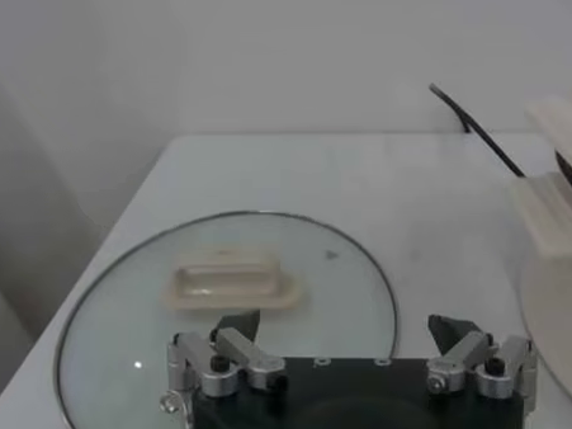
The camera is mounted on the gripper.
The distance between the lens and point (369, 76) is 0.57 m.
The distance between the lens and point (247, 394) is 0.15 m.
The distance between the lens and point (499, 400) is 0.14 m.
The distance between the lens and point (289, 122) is 0.62 m.
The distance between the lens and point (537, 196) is 0.25 m.
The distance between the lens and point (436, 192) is 0.48 m.
